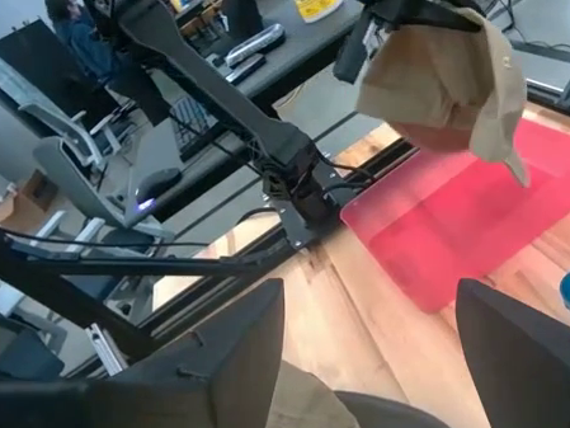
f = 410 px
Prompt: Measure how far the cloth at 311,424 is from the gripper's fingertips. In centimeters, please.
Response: 20.6 cm

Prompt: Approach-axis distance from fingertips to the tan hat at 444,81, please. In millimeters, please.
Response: 310 mm

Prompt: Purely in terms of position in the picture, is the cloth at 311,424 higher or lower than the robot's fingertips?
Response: lower

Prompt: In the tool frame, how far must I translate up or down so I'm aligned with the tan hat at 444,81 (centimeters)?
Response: up by 4.8 cm

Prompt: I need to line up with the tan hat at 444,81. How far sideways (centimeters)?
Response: right by 9.0 cm

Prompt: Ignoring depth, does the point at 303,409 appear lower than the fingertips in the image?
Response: yes

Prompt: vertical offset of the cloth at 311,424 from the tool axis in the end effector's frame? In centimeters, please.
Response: down by 16.7 cm

